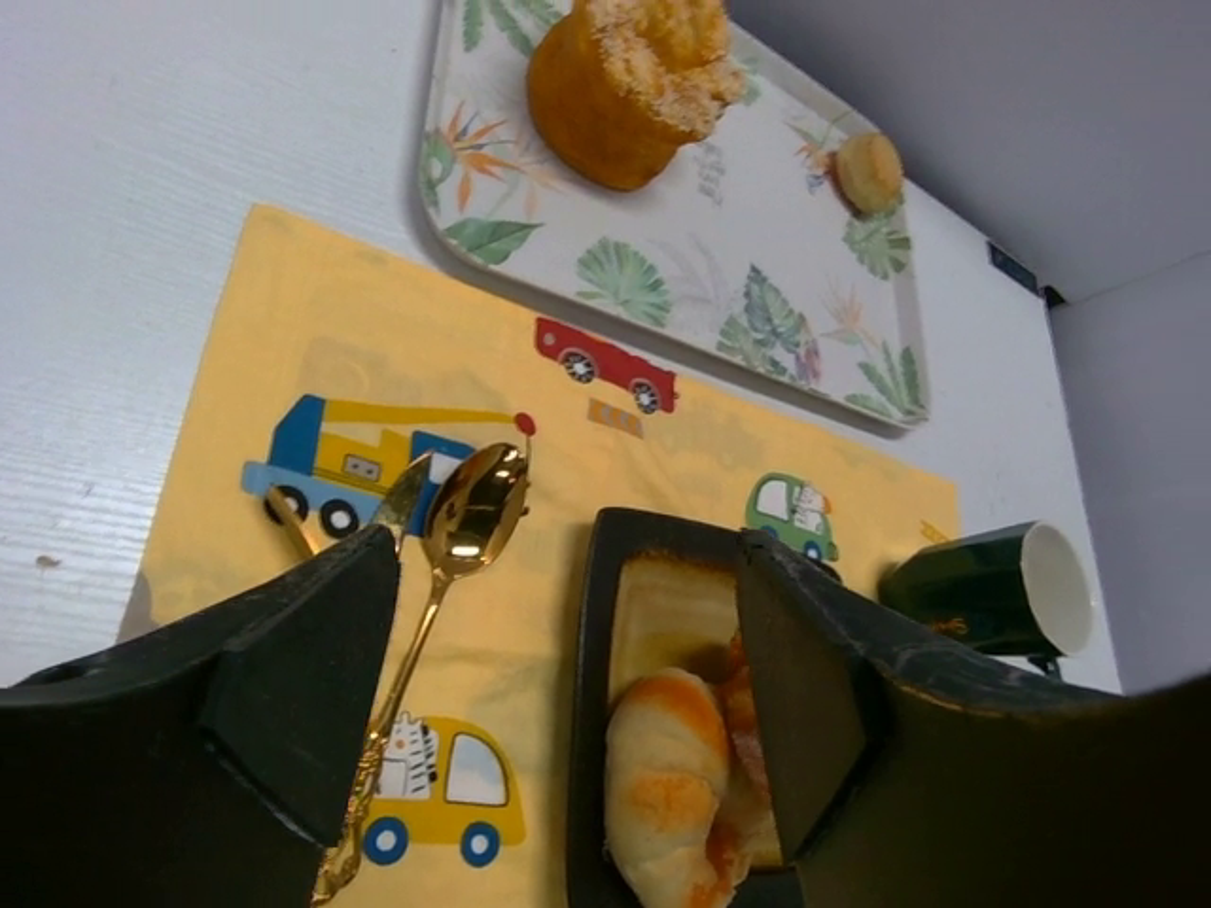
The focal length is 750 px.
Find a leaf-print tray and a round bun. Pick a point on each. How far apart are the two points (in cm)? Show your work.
Leaf-print tray: pixel (738, 254), depth ≈ 53.3 cm
Round bun: pixel (632, 80), depth ≈ 40.1 cm
Difference across the image ≈ 10.2 cm
Depth difference = 53.3 − 40.1 = 13.2 cm
Distance = √(difference across the image² + depth difference²) = √(10.2² + 13.2²) = 16.7 cm
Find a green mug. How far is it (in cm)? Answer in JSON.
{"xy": [1003, 591], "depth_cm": 44.3}
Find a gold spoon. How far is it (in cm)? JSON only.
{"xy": [477, 509], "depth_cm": 34.0}
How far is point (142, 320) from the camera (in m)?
0.305
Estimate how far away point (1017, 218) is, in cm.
78.8
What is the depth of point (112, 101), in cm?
32.2
